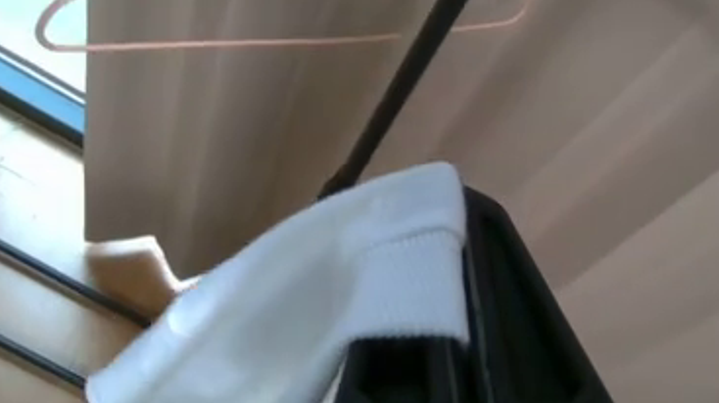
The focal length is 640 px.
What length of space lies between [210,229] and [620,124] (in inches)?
32.08

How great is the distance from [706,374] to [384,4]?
0.758 meters

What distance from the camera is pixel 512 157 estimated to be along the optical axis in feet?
2.730

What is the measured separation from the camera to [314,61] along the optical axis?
0.882 metres

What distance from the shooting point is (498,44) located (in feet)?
2.402

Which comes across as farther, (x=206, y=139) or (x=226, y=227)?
(x=226, y=227)

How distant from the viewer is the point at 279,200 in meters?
1.142

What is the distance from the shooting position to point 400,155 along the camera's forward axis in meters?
0.917

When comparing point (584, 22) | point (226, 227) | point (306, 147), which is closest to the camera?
point (584, 22)

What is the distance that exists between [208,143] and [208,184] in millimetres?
121

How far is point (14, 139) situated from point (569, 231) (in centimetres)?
123.2

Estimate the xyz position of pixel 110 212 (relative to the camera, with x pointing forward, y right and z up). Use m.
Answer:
(1.306, -0.492, -0.024)

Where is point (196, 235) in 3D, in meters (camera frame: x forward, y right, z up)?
(1.271, -0.314, -0.069)

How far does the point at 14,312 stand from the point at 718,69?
128.7 cm

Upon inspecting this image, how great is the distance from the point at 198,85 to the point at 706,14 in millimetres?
676

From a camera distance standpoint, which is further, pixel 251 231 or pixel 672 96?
pixel 251 231

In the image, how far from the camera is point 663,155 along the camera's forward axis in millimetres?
729

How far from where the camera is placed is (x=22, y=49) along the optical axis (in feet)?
4.896

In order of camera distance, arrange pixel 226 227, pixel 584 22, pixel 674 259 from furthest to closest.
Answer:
1. pixel 226 227
2. pixel 674 259
3. pixel 584 22

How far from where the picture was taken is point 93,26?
923 millimetres

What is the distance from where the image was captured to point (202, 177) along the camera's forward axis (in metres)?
1.110

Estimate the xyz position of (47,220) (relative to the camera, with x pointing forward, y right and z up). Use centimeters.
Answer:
(141.0, -66.5, -4.2)

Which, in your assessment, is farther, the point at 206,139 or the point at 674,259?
the point at 206,139
